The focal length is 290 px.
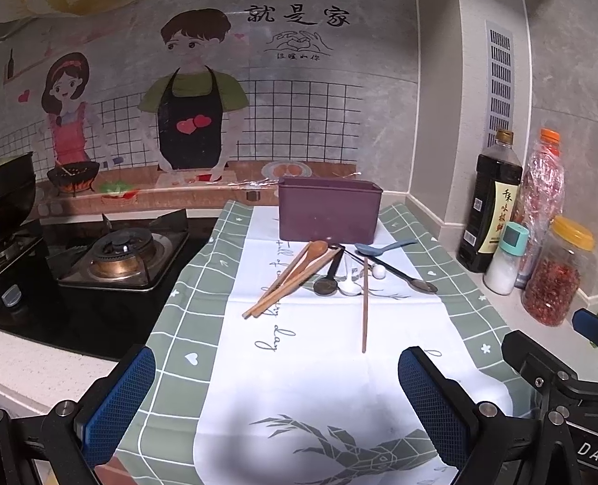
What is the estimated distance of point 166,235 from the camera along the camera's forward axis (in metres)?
0.510

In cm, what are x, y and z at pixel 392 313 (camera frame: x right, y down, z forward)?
(12.3, 9.0, 35.2)

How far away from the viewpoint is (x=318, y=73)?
569mm

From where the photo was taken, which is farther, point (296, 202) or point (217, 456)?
point (296, 202)

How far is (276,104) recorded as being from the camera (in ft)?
1.960

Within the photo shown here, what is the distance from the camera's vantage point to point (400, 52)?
1.789 ft

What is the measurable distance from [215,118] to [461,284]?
0.604 m

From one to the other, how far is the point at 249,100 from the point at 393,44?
0.372 m

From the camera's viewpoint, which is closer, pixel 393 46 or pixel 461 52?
pixel 461 52

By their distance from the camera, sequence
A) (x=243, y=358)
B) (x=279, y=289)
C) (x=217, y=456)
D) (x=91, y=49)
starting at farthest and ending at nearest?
(x=91, y=49)
(x=279, y=289)
(x=243, y=358)
(x=217, y=456)

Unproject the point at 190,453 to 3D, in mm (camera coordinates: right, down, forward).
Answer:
(-83, 165, 169)

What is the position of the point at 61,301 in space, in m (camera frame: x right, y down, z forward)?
(-0.354, 0.084, 0.317)

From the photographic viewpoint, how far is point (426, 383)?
0.083 metres

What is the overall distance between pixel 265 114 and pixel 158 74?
28.4cm

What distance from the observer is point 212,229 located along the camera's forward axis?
561 millimetres

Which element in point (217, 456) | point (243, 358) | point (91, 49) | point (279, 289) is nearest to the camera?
point (217, 456)

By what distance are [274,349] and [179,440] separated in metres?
0.142

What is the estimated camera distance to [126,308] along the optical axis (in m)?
0.326

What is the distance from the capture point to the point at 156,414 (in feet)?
0.640

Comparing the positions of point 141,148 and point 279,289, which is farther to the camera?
point 141,148

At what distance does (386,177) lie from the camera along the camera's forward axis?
0.685 m

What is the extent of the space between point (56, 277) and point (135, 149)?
39.5 centimetres

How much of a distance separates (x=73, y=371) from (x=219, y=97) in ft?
1.969
